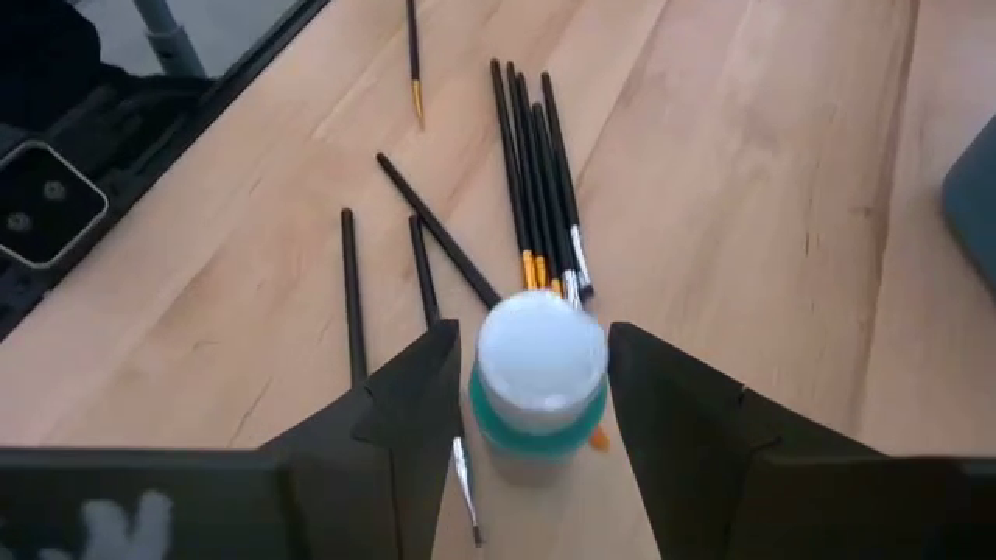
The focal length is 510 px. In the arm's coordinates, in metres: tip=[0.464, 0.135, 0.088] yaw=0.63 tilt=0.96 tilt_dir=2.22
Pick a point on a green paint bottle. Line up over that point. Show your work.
Green paint bottle: at (537, 381)
Spot straight below the gripper: (542, 369)
Error right in the picture ≈ -0.001 m
Error up in the picture ≈ -0.009 m
Picture right, in the arm's axes = (cos(yaw), sin(yaw)) = (cos(0.63), sin(0.63)) = (0.808, 0.589)
Picture up, in the arm's axes = (-sin(yaw), cos(yaw)) = (-0.589, 0.808)
Move = error right · picture right + error up · picture up = -0.001 · (0.808, 0.589) + (-0.009) · (-0.589, 0.808) = (0.004, -0.008) m
New position = tip + move = (0.464, 0.135) + (0.004, -0.008) = (0.468, 0.127) m
Length of the move = √(0.004² + (-0.008)²) = 0.009 m
Lined up already (within 0.02 m)? 0.009 < 0.02, so yes
